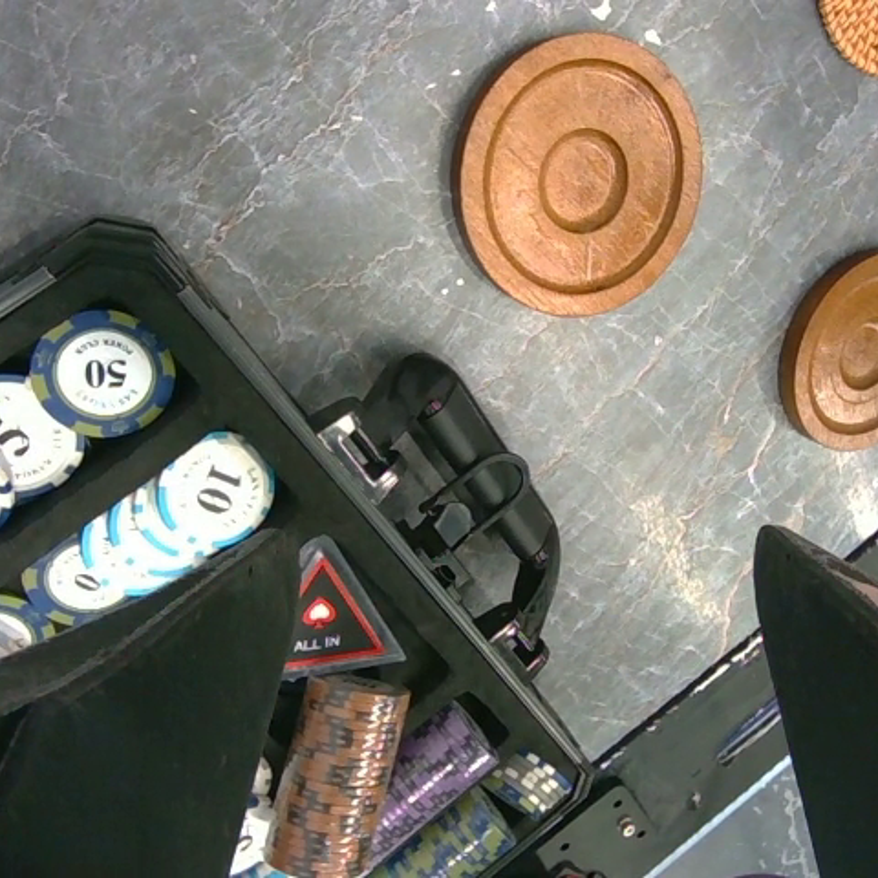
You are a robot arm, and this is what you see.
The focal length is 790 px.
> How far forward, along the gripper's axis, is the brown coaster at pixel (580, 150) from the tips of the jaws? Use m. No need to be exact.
0.21 m.
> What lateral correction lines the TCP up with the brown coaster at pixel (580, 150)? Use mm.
Right: 23 mm.
